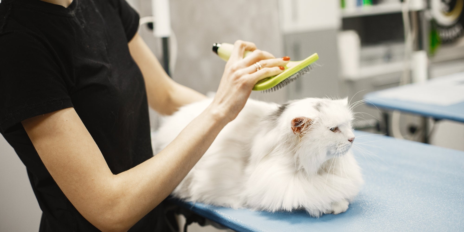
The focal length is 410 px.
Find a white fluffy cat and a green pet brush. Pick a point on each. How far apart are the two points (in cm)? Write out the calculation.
White fluffy cat: at (274, 157), depth ≈ 73.2 cm
Green pet brush: at (274, 79), depth ≈ 73.0 cm
Offset in the image plane ≈ 13.7 cm
Depth offset = 73.2 − 73.0 = 0.2 cm
Distance = √(offset in the image plane² + depth offset²) = √(13.7² + 0.2²) = 13.7 cm
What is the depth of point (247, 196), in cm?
74.3
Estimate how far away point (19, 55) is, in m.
0.637
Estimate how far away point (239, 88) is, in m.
0.738
